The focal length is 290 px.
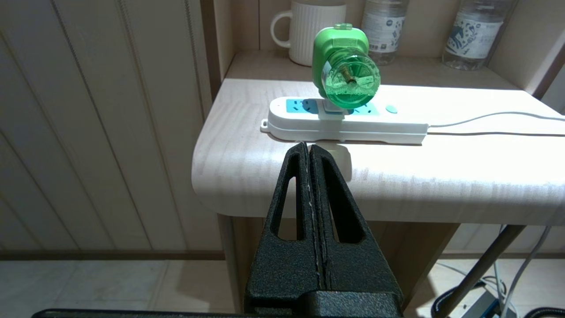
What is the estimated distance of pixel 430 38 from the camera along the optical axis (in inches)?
20.72

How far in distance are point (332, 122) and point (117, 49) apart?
19.79 inches

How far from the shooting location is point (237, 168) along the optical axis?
283 mm

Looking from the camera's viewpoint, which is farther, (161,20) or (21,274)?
(21,274)

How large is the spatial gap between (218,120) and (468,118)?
0.303 m

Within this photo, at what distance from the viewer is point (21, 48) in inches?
22.41

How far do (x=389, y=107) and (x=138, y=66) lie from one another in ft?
1.689

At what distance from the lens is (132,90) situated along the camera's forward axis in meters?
0.619

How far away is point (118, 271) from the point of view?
0.948 m

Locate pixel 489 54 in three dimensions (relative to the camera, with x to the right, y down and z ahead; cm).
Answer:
(35.7, -19.0, 49.9)

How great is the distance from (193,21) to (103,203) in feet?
1.930

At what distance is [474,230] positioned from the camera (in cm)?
92.2

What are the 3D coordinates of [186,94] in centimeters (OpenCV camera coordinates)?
(-21.1, -15.2, 62.7)

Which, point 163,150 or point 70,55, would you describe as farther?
point 163,150

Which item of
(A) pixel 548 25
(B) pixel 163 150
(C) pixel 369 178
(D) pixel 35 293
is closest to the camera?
(C) pixel 369 178

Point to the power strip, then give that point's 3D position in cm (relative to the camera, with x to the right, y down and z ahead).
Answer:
(348, 125), at (6.6, -3.9, 29.2)

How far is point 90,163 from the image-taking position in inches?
29.15

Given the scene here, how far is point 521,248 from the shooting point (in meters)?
0.986
